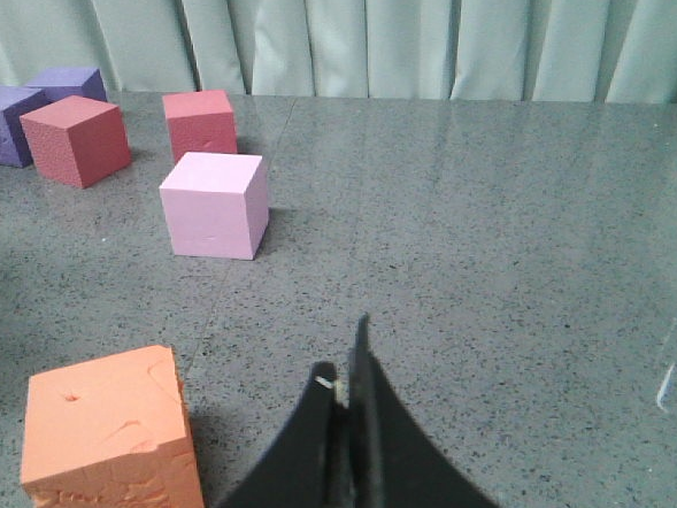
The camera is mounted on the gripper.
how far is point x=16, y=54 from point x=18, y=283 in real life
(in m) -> 0.459
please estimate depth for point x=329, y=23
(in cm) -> 67.2
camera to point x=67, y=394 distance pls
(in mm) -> 253
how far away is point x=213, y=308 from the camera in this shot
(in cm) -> 38.9
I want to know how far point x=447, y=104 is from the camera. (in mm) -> 696
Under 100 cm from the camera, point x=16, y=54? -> yes
